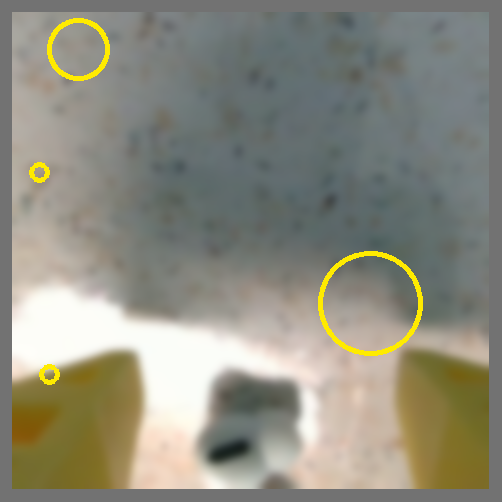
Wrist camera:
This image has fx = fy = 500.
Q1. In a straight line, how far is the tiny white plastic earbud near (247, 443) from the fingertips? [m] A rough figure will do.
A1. Measured from the fingertips, the tiny white plastic earbud near (247, 443) is 0.02 m away.

